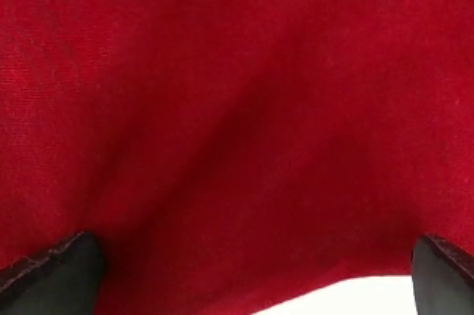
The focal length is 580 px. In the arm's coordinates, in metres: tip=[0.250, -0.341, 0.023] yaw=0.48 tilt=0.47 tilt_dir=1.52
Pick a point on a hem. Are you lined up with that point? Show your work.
Hem: at (298, 277)
Going straight down, the gripper lands at: (250, 246)
Error right in the image ≈ 0.011 m
Error up in the image ≈ -0.010 m
Image right, in the arm's axes = (cos(yaw), sin(yaw)) = (cos(0.48), sin(0.48)) = (0.887, 0.462)
Image up, in the arm's axes = (-sin(yaw), cos(yaw)) = (-0.462, 0.887)
Move = error right × image right + error up × image up = 0.011 × (0.887, 0.462) + (-0.010) × (-0.462, 0.887) = (0.014, -0.004) m
Goal = tip + move = (0.250, -0.341) + (0.014, -0.004) = (0.264, -0.345) m
Length of the move = √(0.014² + (-0.004)²) = 0.015 m
Lined up (within 0.02 m)? 0.015 < 0.02, so yes
